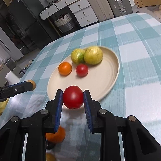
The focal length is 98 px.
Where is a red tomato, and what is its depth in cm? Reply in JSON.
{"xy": [73, 97], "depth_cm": 11.5}
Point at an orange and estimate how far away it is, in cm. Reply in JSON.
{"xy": [57, 134], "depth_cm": 14.3}
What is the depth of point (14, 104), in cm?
35.2
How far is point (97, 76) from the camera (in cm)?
22.8
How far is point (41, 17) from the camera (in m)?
1.68
